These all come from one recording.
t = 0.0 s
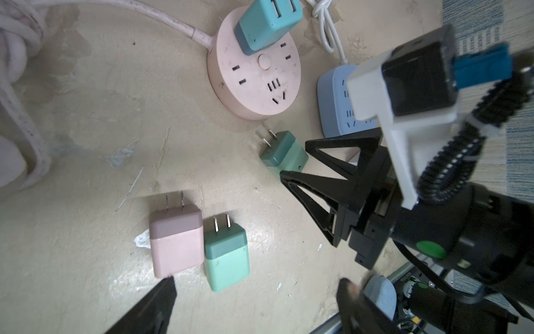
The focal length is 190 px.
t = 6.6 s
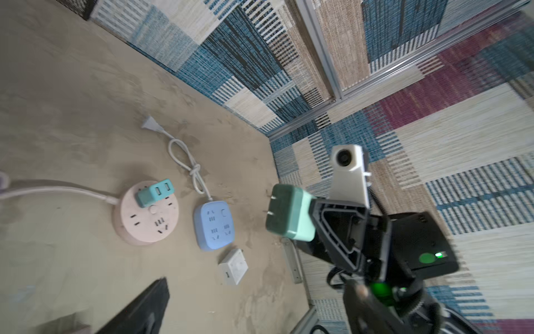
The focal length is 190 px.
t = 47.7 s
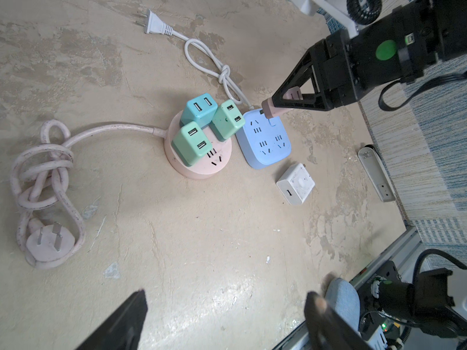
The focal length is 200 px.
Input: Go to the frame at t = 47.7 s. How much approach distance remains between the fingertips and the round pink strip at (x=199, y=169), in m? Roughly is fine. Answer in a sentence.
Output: Along the tool axis, the round pink strip at (x=199, y=169) sits beyond the tool tip by 0.19 m.
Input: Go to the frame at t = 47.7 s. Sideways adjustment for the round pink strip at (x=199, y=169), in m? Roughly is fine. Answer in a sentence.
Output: The arm's lateral step to align the jaws with the round pink strip at (x=199, y=169) is 0.03 m to the left.
